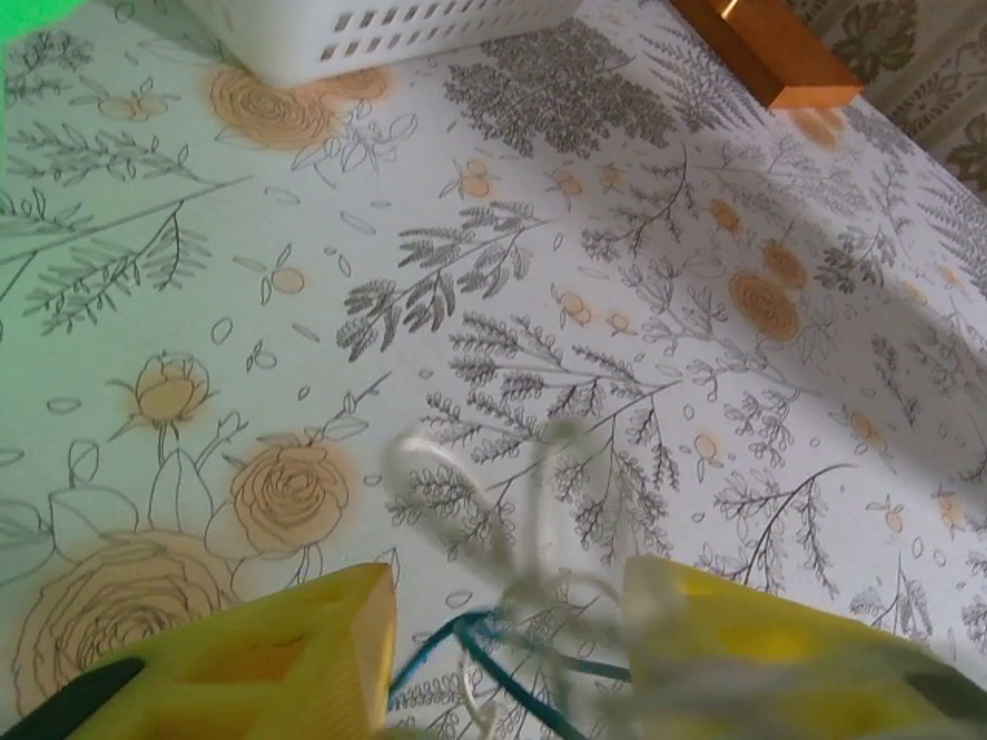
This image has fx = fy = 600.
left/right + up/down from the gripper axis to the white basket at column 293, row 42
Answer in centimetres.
To center the white basket at column 293, row 42 on the tool axis, the gripper moves 7 cm to the left and 8 cm up.
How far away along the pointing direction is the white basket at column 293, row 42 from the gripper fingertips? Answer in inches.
That'd be 6 in.
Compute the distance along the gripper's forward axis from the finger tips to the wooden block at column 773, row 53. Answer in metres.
Looks like 0.39 m.
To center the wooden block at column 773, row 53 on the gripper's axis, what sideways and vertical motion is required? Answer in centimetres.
In the gripper's own frame, pointing the fingers straight at the wooden block at column 773, row 53 calls for a shift of 18 cm to the right and 9 cm up.
